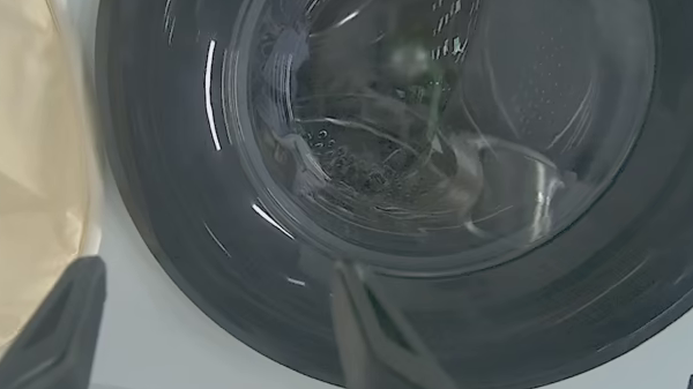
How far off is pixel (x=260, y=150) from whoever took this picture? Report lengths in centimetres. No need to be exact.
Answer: Estimated at 50cm.
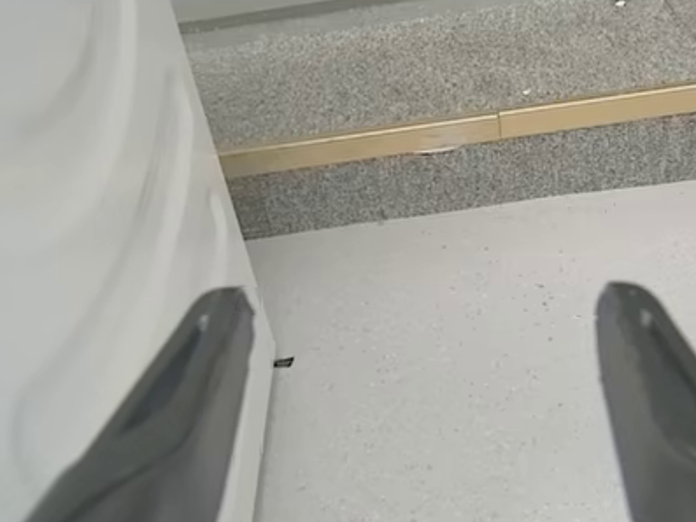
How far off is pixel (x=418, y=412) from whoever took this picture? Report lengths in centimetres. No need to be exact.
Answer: Estimated at 76cm.
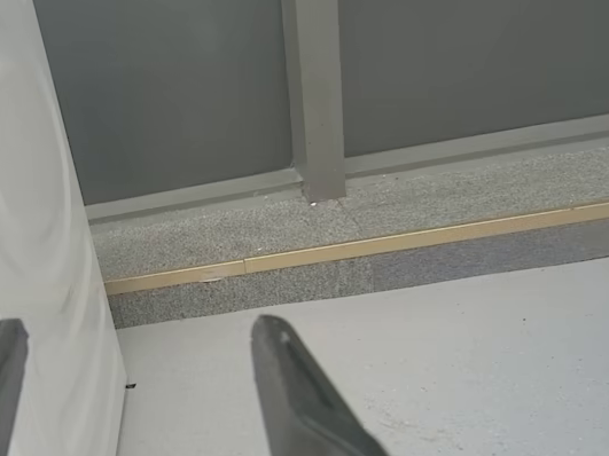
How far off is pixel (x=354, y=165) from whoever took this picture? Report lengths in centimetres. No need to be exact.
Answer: Estimated at 153cm.
